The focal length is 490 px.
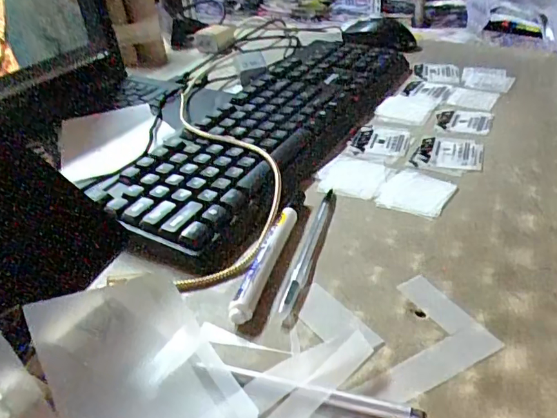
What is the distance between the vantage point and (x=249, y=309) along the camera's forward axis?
0.30 meters

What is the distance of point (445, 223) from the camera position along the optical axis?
375 mm

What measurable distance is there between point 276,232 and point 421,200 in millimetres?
128

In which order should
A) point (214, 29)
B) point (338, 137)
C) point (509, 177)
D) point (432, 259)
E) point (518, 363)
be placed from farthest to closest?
point (214, 29), point (338, 137), point (509, 177), point (432, 259), point (518, 363)

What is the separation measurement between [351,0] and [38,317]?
278.6 cm

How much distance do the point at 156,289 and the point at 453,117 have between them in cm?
37.5

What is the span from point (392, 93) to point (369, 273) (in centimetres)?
31.6

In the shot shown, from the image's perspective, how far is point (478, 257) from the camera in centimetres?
33.8

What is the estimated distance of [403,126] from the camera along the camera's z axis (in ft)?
1.69

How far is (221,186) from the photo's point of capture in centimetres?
40.0

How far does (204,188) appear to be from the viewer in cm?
39.9

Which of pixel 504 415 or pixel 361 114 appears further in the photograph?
pixel 361 114

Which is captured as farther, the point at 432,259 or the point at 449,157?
the point at 449,157

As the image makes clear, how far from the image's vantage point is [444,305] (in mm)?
303

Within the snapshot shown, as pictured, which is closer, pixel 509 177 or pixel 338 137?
pixel 509 177

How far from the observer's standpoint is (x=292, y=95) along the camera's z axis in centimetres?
53.3

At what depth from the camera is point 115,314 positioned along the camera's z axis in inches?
10.54

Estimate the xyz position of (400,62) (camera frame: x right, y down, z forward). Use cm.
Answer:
(16.0, -19.2, 63.8)

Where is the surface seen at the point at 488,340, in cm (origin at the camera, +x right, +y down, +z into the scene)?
(11.9, 7.5, 27.6)

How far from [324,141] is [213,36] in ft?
1.20

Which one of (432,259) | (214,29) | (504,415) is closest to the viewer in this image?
(504,415)

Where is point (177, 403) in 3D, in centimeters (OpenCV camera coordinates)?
(-5.2, 10.0, 25.1)

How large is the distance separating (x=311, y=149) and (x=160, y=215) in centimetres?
16.4
